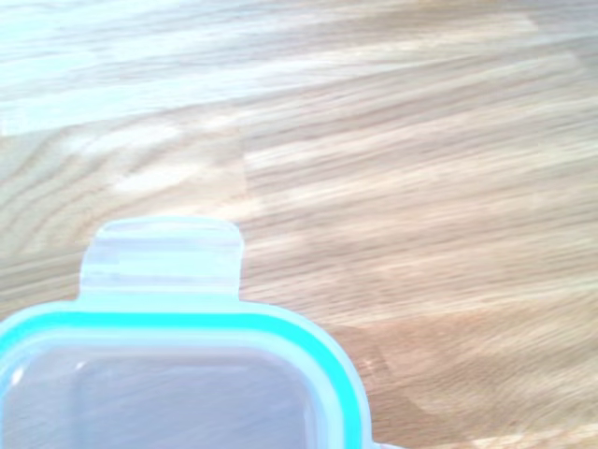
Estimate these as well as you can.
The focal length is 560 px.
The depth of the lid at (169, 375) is 225mm.
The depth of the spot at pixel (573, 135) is 235mm.
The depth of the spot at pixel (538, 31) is 237mm.
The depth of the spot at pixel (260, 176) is 237mm.
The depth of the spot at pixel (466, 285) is 234mm.
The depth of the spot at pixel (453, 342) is 233mm.
